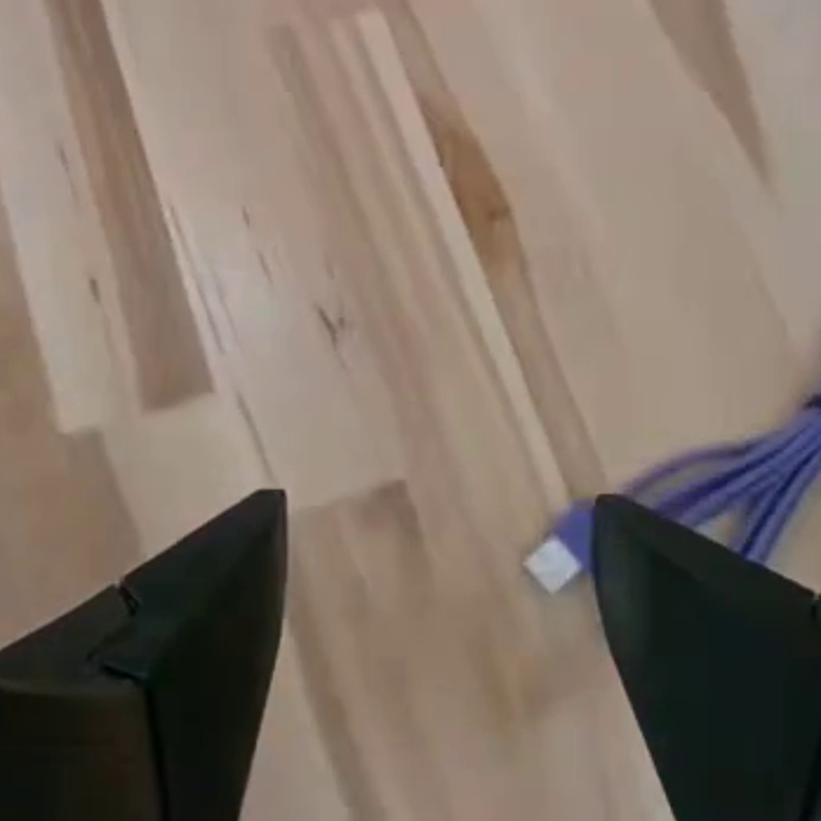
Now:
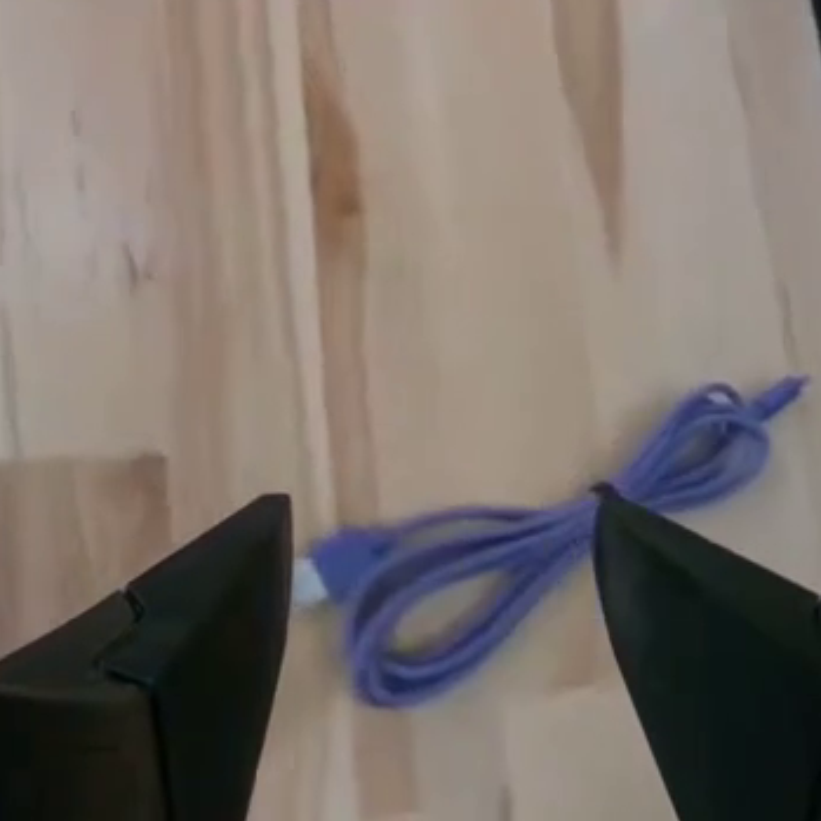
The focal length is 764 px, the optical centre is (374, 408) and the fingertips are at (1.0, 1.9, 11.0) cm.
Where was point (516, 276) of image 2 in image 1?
[670, 225]
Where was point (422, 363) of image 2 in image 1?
[604, 332]
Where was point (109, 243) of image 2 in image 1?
[302, 308]
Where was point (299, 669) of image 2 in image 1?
[575, 640]
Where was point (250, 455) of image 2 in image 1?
[475, 458]
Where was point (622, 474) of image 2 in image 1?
out of view
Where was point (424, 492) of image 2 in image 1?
[643, 450]
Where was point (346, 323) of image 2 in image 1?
[525, 316]
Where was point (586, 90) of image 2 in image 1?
[689, 27]
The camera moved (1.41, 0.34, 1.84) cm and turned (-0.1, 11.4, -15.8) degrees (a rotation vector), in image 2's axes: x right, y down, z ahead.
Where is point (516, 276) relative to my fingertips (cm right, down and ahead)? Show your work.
Same point in image 1: (670, 225)
Lens distortion: small, but there's too little parallax to triangulate reliably
Estimated depth ≈ 24.9 cm
Right of the camera = (x − centre x) × depth ÷ focal length = (516 − 374) × 24.9 ÷ 764 = 4.6 cm
Down from the camera = (y − centre y) × depth ÷ focal length = (276 − 408) × 24.9 ÷ 764 = -4.3 cm
Offset = (right, down, depth) − fingertips = (4.6, -4.3, 24.9) − (1.0, 1.9, 11.0) = (3.6, -6.2, 13.9) cm
If I closed now, would that point be between the fingertips? no
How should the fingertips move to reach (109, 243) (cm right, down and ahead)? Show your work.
Same point in image 1: (302, 308)
Lens distortion: small
Corrected for the turn = (302, 308) rotated by (0.1, -11.4, 15.8) degrees = (177, 265)
Disparity in x = 177 − 109 = 68 px
Pixels from centre = 177 − 374 = -197 px
Depth = (focal length × move right − pixels from centre × move ahead) ÷ disparity = (764 × 1.41 − (-197) × 1.84) ÷ 68 = (1077.24 − (-362.48)) ÷ 68 = 1439.72 ÷ 68 = 21.2 cm
Right of the camera = (x − centre x) × depth ÷ focal length = (109 − 374) × 21.2 ÷ 764 = -7.4 cm
Down from the camera = (y − centre y) × depth ÷ focal length = (243 − 408) × 21.2 ÷ 764 = -4.6 cm
Offset = (right, down, depth) − fingertips = (-7.4, -4.6, 21.2) − (1.0, 1.9, 11.0) = (-8.4, -6.5, 10.2) cm
If I closed now, would that point be between the fingertips? no
